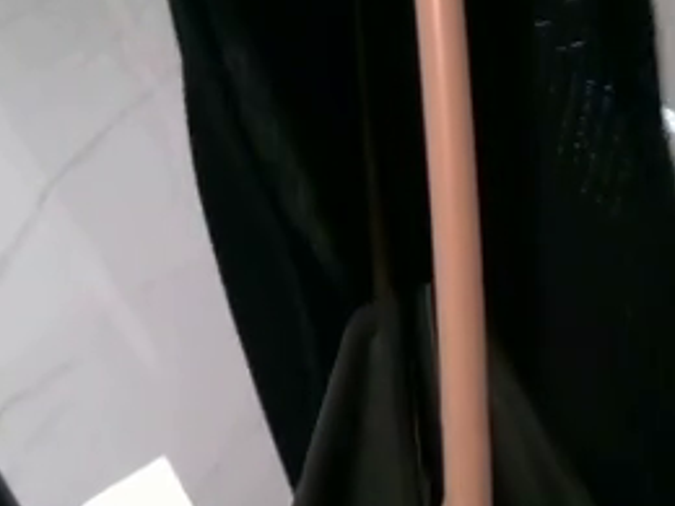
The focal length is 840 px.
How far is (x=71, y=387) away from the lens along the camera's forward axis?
149.9 cm

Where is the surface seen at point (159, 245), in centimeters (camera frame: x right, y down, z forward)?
(-35.0, -1.4, 166.8)

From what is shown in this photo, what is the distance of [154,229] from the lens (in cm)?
170.2

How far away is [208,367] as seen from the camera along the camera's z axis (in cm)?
145.1

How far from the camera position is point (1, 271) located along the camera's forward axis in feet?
5.72

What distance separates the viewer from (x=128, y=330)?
1549 mm

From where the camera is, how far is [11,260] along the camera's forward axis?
1.75m

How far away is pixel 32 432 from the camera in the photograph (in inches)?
57.38

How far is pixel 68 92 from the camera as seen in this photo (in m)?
2.09

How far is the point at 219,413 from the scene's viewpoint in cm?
138.4
